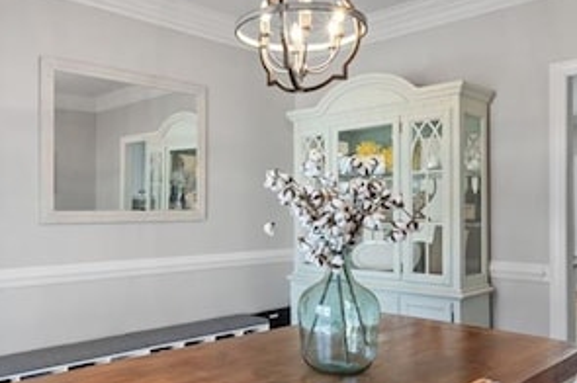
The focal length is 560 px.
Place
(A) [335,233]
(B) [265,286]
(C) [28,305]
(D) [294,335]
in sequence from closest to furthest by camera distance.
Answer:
(A) [335,233] < (D) [294,335] < (C) [28,305] < (B) [265,286]

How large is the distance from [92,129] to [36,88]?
0.41m

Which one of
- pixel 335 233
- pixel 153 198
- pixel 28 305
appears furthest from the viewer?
pixel 153 198

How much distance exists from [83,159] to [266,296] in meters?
1.86

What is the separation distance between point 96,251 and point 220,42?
70.1 inches

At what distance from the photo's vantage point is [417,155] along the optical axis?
11.8ft

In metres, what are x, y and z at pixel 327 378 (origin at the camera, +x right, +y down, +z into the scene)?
(0.11, 0.56, 1.68)

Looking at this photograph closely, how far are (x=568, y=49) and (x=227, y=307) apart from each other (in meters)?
2.75

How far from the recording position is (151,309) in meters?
3.60

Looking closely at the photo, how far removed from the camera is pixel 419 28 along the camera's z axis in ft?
13.1

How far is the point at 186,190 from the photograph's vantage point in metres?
3.85

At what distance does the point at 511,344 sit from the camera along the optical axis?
83.1 inches

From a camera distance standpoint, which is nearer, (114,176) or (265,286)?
(114,176)

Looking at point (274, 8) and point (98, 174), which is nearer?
point (274, 8)

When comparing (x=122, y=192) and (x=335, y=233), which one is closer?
(x=335, y=233)

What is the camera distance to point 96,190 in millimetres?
3341

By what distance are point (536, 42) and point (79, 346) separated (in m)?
3.26

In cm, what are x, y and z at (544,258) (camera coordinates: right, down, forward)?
(150, 41, 346)

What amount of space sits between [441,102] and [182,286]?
2.06 m

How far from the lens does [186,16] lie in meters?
3.81

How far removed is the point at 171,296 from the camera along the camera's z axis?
12.2 feet

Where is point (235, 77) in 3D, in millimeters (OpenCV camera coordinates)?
(-421, -861, 4206)

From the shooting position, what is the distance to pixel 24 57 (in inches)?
119
